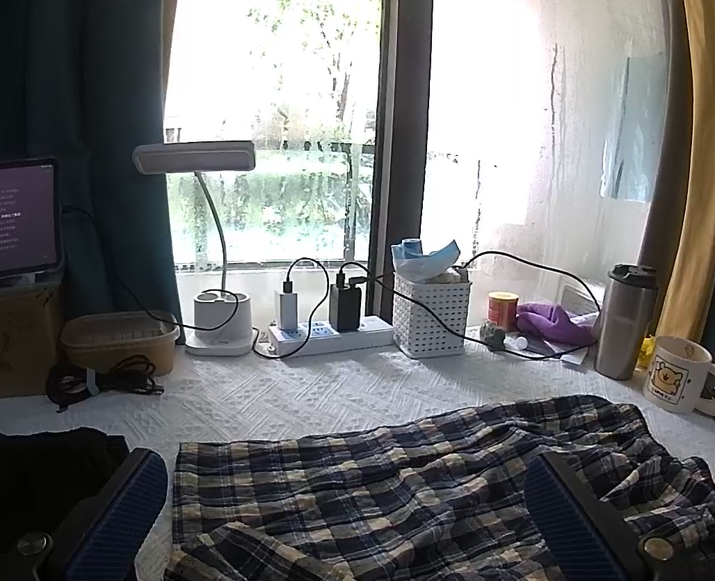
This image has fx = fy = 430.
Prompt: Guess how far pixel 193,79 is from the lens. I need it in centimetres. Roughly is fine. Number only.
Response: 59

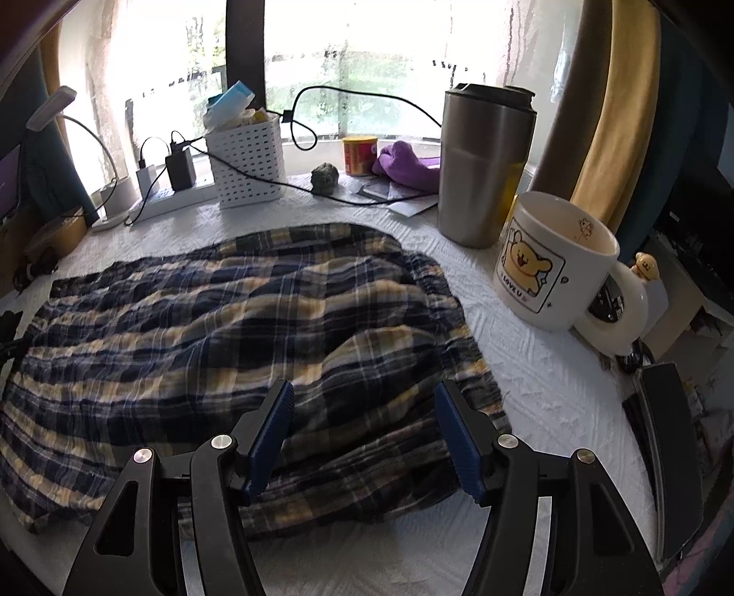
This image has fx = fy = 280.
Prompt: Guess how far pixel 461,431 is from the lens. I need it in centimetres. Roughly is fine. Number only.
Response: 8

